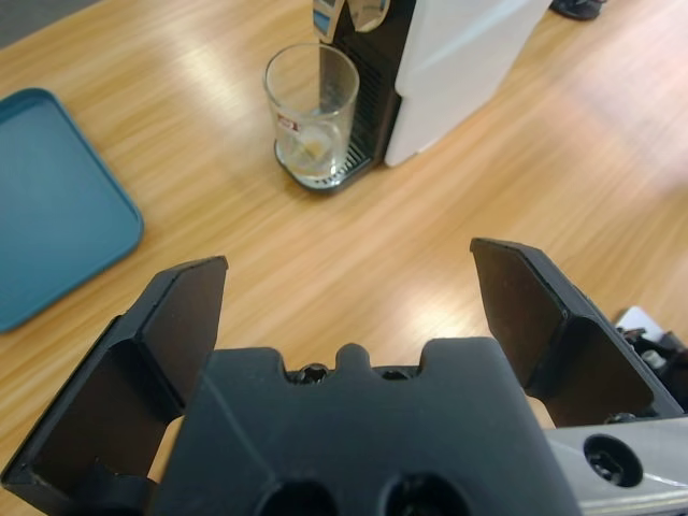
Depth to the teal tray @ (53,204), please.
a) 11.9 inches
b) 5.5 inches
a
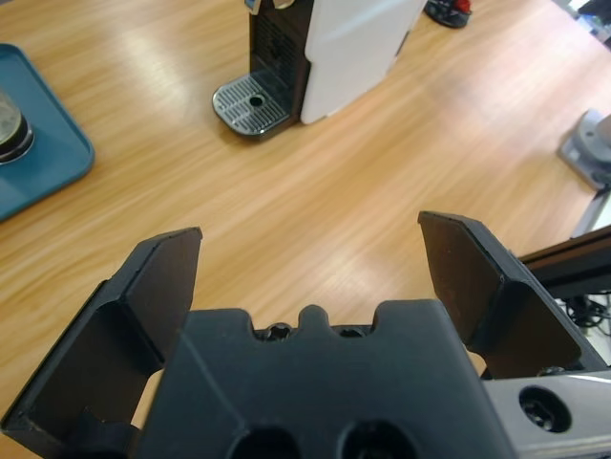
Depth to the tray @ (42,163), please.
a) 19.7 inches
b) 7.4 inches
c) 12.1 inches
c
